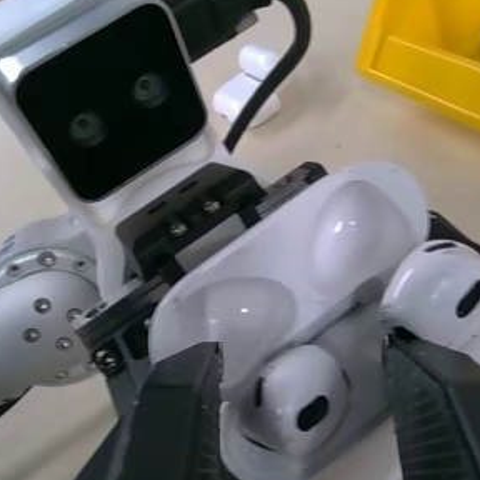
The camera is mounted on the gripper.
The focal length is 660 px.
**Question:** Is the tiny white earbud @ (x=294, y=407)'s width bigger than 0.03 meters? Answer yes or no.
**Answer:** no

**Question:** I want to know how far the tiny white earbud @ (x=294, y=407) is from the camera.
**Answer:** 0.109 meters

